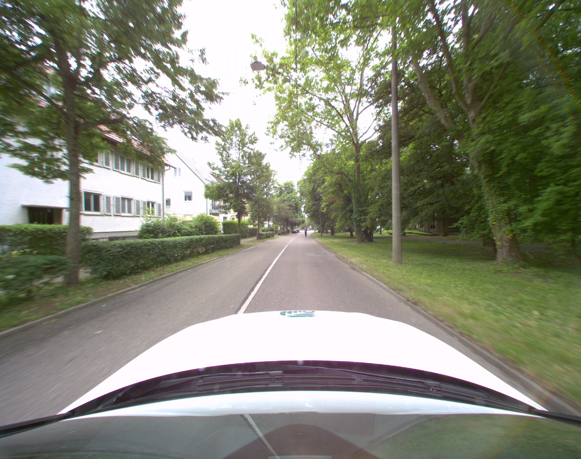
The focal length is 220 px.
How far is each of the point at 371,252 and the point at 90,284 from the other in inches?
479

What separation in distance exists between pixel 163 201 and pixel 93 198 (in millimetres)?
6230

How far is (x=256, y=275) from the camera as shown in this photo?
7335 millimetres

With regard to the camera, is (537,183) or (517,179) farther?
(517,179)

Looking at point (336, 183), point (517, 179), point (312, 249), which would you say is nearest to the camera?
point (517, 179)

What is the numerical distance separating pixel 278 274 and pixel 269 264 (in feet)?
7.67

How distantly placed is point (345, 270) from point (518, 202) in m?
5.64

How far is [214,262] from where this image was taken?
10.8 metres

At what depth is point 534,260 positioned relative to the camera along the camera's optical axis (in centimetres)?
893

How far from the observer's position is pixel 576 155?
573 centimetres

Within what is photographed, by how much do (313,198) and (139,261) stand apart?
31.0m

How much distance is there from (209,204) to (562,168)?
28.2 metres

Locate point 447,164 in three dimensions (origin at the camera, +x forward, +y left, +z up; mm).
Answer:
(8802, -6174, 2532)

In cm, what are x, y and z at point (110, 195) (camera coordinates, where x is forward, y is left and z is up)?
(1347, 1142, 201)

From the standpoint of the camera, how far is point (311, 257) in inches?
461

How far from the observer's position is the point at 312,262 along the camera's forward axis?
10.1m

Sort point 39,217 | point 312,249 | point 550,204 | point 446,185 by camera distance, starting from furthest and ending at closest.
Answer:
point 312,249
point 39,217
point 446,185
point 550,204

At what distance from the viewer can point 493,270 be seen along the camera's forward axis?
6.64m

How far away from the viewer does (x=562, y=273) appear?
6.05 metres

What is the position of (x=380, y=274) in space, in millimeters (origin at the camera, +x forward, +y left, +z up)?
(6395, -2528, -1333)

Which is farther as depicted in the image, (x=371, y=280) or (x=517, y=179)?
(x=517, y=179)

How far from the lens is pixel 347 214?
20.7m

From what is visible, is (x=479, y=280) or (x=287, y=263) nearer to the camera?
(x=479, y=280)
